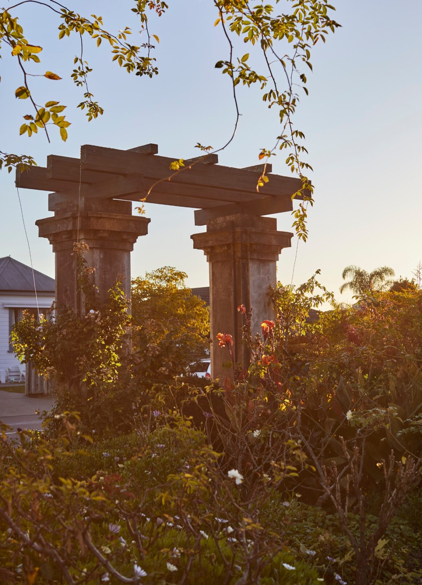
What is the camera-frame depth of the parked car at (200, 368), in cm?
854.3
